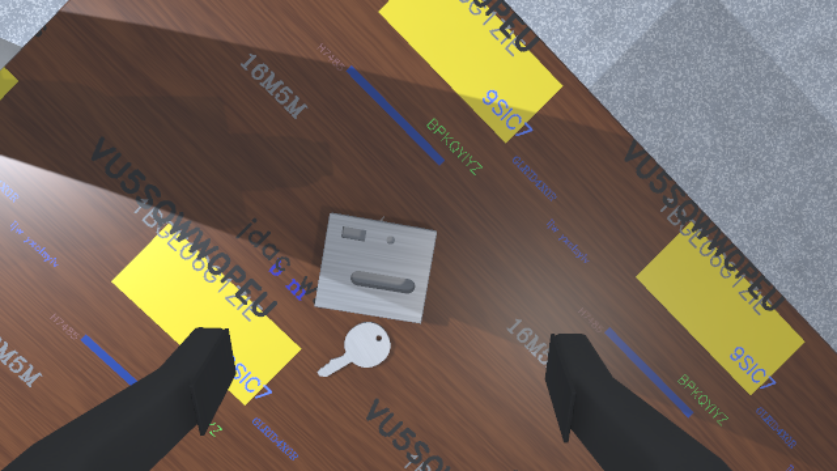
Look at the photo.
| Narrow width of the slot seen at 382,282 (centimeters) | 0.9 |
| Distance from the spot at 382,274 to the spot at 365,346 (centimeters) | 5.0 |
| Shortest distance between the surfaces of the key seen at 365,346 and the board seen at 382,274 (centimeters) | 0.7 |
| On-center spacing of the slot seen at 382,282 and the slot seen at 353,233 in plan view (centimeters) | 3.4 |
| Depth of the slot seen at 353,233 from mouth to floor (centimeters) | 0.8 |
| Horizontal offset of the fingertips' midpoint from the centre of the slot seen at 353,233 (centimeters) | 3.2 |
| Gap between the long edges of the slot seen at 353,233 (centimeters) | 0.7 |
